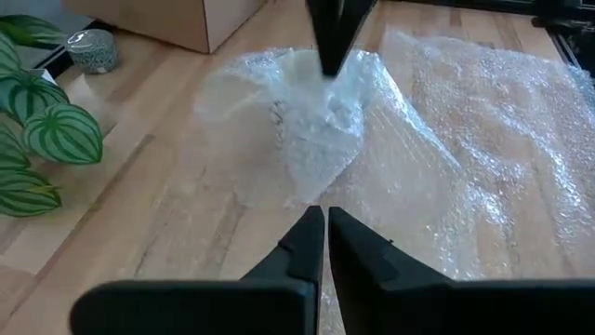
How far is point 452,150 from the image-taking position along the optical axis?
343 mm

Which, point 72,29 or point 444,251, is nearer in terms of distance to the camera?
point 444,251

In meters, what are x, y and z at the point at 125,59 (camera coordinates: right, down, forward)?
(-0.264, -0.168, 0.450)

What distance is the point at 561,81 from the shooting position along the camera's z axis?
42.8 centimetres

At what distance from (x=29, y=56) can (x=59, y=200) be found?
0.890 feet

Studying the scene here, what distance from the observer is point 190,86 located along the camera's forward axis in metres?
0.41

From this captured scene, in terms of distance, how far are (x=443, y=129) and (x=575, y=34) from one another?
382mm

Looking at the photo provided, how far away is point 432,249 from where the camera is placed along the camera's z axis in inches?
10.57

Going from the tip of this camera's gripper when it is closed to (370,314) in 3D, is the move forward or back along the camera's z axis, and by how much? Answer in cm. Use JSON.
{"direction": "back", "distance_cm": 4.7}

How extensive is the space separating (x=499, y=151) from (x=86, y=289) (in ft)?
1.42

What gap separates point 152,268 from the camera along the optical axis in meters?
0.25

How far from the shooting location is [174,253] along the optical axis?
263mm

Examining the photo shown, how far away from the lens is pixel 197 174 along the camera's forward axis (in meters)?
0.32

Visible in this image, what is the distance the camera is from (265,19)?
53.6cm

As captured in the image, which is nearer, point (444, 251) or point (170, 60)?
point (444, 251)

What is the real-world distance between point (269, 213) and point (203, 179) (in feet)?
0.27

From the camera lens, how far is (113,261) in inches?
10.16

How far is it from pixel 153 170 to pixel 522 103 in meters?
0.47

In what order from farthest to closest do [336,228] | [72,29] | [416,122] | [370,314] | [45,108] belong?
[72,29]
[416,122]
[45,108]
[336,228]
[370,314]

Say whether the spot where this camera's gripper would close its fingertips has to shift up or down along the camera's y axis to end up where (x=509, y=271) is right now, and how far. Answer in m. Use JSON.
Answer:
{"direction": "down", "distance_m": 0.068}

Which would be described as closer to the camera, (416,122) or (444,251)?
(444,251)

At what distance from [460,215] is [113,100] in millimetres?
434

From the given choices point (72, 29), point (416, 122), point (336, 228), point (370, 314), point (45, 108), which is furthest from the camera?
point (72, 29)

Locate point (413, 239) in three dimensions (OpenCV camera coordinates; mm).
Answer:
(103, 63, 274)

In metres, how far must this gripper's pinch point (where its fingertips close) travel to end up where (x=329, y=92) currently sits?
0.13

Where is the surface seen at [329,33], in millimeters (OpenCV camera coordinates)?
(19, -88, 192)

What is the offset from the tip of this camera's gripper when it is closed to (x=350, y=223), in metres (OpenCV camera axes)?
(0.004, -0.004, -0.023)
